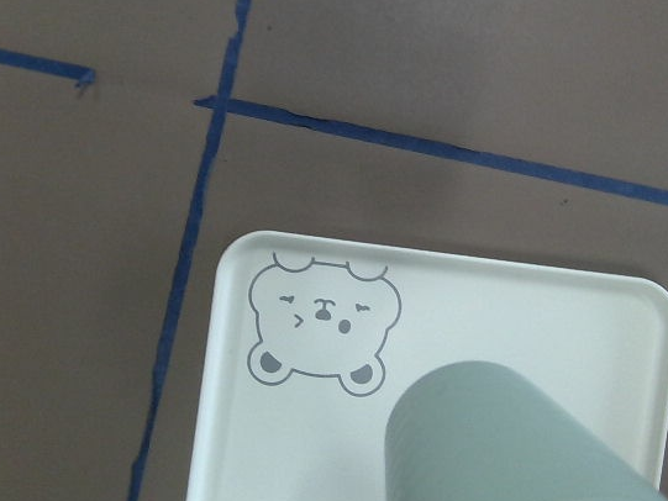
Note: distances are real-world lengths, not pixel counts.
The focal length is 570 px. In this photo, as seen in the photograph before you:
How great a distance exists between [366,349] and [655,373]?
0.649 ft

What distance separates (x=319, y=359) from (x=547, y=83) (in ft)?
0.805

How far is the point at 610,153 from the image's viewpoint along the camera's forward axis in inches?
15.31

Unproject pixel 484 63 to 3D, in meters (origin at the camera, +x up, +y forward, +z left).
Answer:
(0.128, 0.390, -0.103)

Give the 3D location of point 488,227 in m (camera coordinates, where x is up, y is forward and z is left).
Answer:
(0.016, 0.390, -0.106)

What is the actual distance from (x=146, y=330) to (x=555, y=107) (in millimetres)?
318

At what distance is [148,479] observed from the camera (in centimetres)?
39.2

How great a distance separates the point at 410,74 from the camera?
0.390 m

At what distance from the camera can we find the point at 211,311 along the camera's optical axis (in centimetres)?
38.3

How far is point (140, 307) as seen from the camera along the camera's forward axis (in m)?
0.392

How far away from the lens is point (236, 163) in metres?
0.391

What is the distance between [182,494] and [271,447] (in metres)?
0.069

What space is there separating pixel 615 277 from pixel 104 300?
0.348 meters

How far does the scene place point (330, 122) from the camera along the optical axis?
0.391m

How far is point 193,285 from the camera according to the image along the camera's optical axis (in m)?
0.392

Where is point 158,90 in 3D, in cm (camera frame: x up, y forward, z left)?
(11.0, 39.2, 12.0)

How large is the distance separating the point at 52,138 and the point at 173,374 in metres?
0.182

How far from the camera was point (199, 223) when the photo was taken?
392mm
